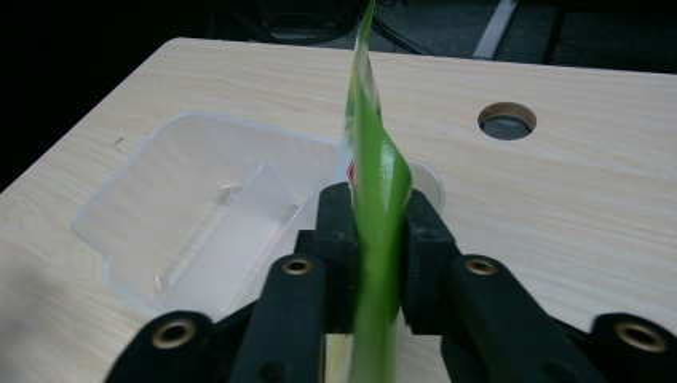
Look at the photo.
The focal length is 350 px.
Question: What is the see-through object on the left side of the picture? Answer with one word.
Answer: Bin

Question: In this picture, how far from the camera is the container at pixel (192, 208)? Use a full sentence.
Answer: Along the camera's viewing axis, the container at pixel (192, 208) is 0.327m out.

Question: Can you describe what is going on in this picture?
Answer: A black two-fingered gripper is holding a thin, shiny green item upright, seen edge-on. Behind it, a translucent plastic bin sits on a light wood-look table with a round hole in its top. The area beyond the table is dark, with some cables visible.

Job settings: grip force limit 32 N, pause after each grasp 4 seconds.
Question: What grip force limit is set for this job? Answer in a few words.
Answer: 32 N

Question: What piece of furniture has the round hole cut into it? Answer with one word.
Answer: Table

